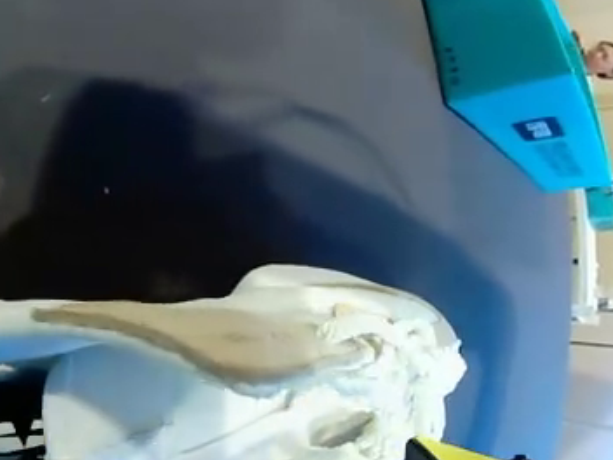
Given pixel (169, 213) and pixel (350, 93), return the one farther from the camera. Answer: pixel (350, 93)
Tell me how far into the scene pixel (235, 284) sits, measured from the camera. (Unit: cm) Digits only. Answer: 17.7
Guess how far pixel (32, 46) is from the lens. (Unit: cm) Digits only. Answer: 12.3
